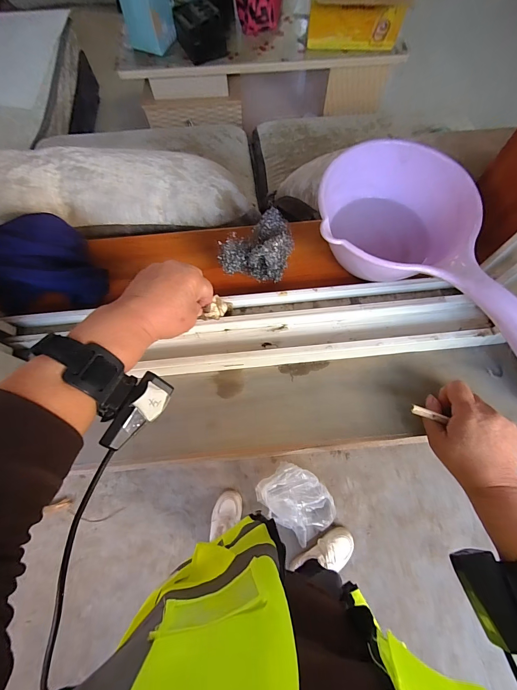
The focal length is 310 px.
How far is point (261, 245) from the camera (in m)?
0.361
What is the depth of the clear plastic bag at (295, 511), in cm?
107.6
